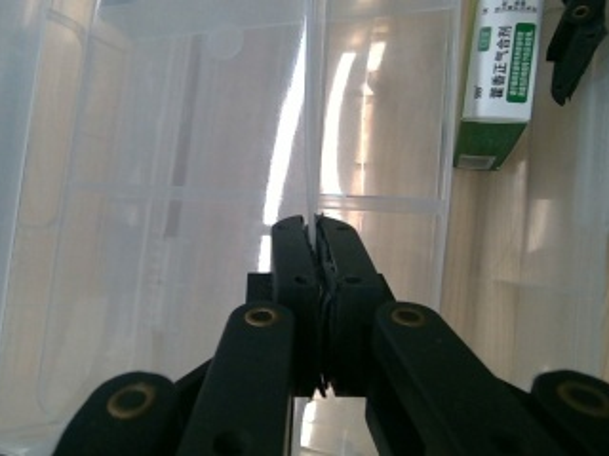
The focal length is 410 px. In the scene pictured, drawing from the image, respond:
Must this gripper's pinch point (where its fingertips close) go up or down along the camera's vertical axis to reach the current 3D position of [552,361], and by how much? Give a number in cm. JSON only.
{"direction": "down", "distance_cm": 7.3}

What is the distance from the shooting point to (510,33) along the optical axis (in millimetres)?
190

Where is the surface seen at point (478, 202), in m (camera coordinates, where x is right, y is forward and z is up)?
(0.112, 0.277, 0.017)

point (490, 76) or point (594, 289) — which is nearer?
point (490, 76)

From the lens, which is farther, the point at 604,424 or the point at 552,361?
the point at 552,361

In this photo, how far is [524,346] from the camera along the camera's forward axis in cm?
26.5

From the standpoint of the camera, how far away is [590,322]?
25.6 centimetres

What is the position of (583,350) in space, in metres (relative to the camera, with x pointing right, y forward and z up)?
(0.163, 0.257, -0.072)

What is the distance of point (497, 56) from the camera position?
0.19 meters

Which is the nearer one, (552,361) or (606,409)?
(606,409)

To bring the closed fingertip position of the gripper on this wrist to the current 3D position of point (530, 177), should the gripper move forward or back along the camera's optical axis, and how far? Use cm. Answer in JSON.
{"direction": "forward", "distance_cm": 15.7}

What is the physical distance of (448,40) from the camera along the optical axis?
29.2cm

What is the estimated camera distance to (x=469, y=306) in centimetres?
27.4

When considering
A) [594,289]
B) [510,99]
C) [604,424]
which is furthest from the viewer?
[594,289]

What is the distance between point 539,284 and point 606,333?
4.2 centimetres

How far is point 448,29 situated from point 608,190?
0.567ft

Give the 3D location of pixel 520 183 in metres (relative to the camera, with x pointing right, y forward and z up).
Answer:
(0.135, 0.272, 0.028)

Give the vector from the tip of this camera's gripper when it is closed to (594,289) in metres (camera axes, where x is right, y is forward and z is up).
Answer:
(0.170, 0.143, -0.029)

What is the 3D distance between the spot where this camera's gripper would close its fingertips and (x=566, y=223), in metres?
0.22

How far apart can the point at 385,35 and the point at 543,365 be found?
242 millimetres

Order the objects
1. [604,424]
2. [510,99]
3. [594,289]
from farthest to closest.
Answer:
[594,289] > [510,99] > [604,424]

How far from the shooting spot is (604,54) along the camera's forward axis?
0.18m

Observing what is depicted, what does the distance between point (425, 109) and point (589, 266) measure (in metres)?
0.14

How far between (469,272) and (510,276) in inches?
0.94

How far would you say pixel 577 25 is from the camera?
0.575 feet

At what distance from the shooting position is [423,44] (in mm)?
295

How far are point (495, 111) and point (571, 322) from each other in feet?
0.49
